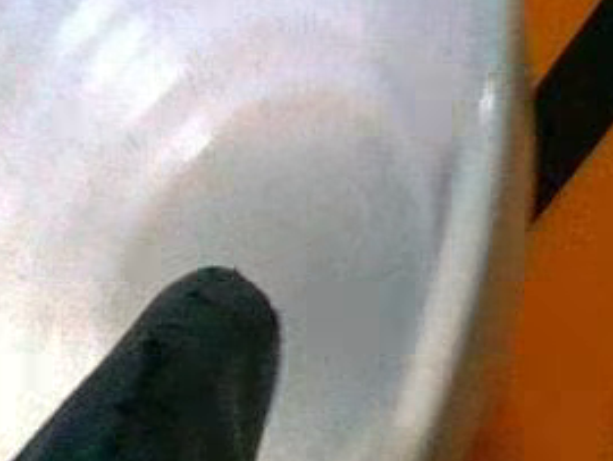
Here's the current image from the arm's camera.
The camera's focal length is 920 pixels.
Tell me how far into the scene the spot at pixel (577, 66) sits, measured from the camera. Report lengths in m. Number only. 0.138
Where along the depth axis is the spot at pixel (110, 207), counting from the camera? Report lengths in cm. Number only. 18.4
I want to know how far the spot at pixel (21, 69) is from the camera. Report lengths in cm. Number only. 18.4
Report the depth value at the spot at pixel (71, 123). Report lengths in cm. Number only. 18.5
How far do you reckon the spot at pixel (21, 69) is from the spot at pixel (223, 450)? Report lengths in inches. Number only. 4.9
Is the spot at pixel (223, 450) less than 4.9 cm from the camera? No.
